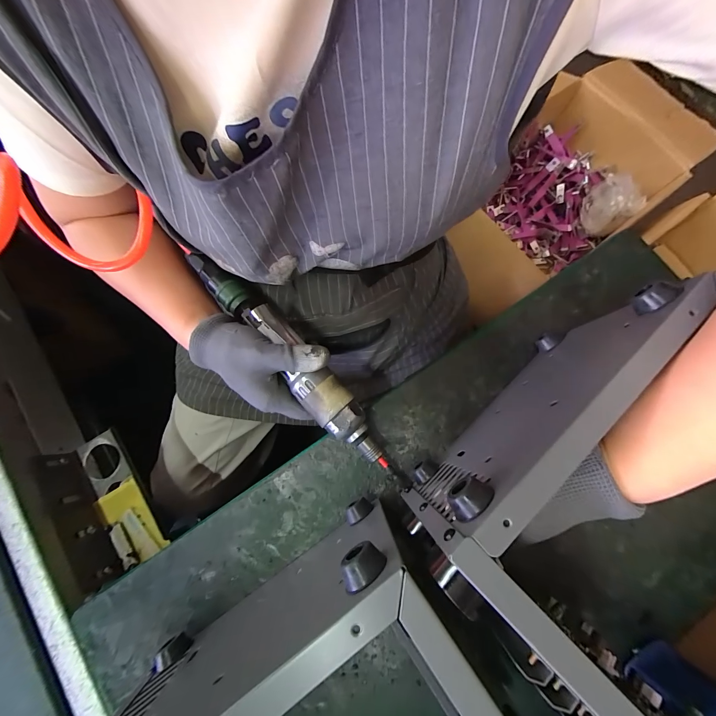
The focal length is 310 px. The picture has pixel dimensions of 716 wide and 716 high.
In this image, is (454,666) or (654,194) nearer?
(454,666)

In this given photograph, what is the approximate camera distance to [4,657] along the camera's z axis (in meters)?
0.252

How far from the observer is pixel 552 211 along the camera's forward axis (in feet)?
2.265

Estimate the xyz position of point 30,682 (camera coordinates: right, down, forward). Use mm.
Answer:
(-270, 267, 252)

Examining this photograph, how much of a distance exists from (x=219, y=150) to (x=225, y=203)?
0.032m

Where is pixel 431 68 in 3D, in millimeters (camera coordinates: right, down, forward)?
(35, -140, 148)

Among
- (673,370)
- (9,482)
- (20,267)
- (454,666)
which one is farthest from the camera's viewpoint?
(20,267)

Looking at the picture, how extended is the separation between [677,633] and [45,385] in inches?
28.47

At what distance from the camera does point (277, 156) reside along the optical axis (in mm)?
165

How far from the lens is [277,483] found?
0.965 ft

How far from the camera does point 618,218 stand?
642 millimetres

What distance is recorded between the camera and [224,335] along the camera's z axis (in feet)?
0.871

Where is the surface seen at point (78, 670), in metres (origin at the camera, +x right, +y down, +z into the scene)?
(-0.233, 0.260, 0.256)

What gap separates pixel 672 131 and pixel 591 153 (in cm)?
12.5

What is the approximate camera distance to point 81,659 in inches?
10.16

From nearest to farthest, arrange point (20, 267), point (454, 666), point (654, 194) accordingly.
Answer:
point (454, 666) < point (20, 267) < point (654, 194)

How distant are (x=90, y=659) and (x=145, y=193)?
0.383 m

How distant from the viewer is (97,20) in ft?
0.487

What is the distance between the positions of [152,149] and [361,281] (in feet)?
0.676

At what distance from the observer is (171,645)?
0.242 metres

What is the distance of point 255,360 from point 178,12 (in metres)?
0.196

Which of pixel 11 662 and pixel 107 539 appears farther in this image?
pixel 107 539

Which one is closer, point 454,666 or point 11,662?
point 454,666
